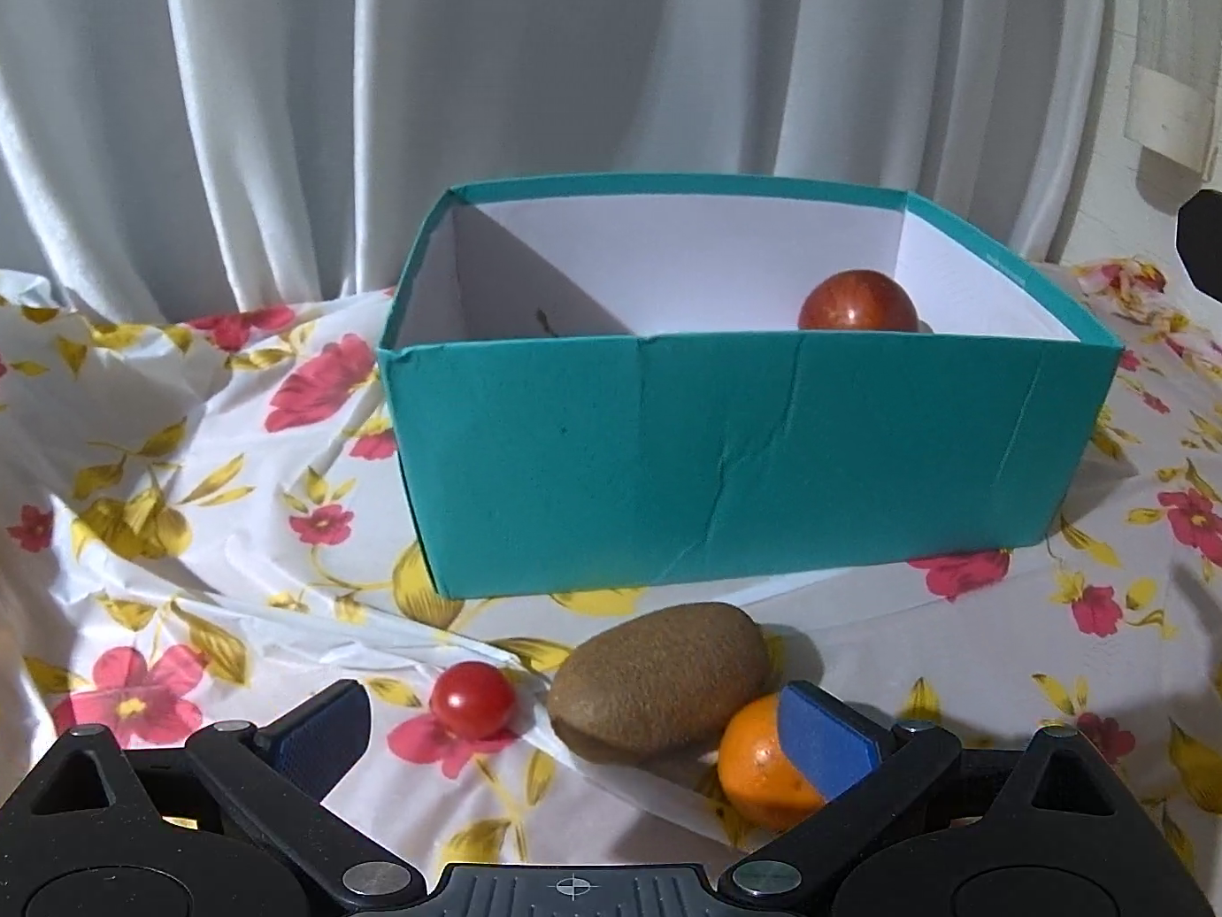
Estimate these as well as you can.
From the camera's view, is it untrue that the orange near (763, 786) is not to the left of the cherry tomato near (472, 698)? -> no
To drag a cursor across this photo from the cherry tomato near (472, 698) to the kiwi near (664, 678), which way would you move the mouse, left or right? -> right
